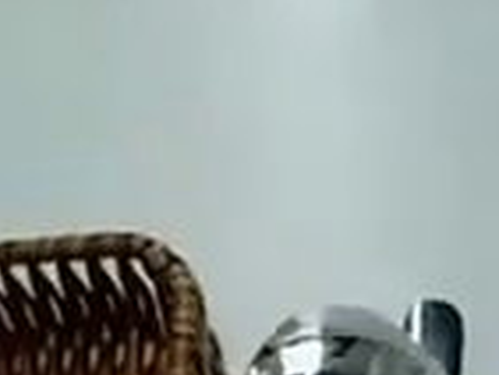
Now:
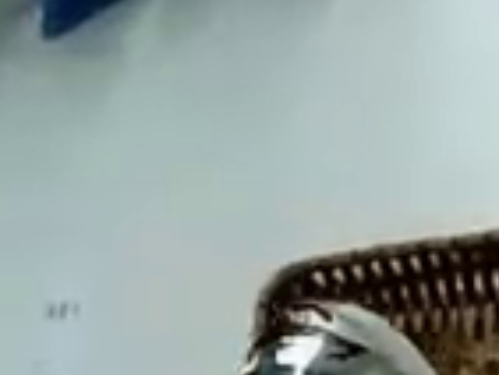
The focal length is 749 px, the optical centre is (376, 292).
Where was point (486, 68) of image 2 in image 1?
out of view
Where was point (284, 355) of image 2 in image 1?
moved
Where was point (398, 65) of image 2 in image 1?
out of view
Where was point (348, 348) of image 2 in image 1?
moved
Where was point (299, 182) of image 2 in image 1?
out of view
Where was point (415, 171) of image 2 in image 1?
out of view
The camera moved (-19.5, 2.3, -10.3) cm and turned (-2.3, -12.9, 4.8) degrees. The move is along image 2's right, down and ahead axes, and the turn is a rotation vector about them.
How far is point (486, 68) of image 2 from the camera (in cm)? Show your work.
Same point in image 1: out of view, so can't triangulate
Depth ≈ 46.5 cm
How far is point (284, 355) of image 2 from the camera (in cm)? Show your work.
Same point in image 1: it moved, so can't triangulate
Depth ≈ 14.7 cm
